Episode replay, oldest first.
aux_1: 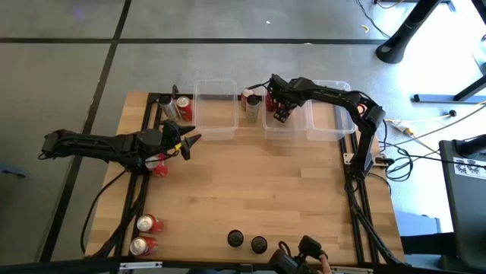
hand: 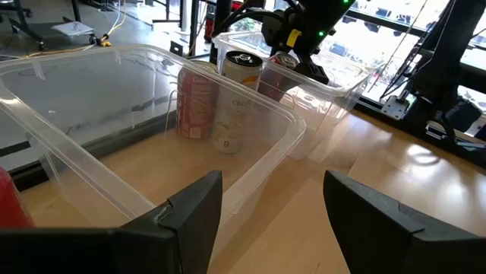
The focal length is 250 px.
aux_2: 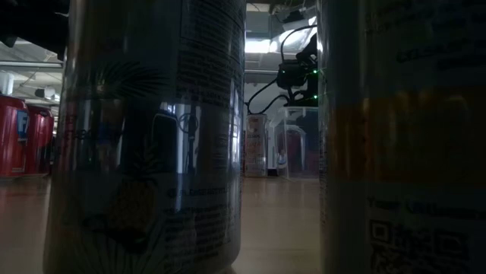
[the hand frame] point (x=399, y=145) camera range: 55.9 cm
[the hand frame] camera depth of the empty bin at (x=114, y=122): 36.0 cm
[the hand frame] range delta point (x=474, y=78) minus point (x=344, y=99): 33.5 cm
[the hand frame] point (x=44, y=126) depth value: 16.9 cm
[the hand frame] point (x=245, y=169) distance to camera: 39.2 cm
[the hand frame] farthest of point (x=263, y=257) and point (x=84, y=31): point (x=84, y=31)
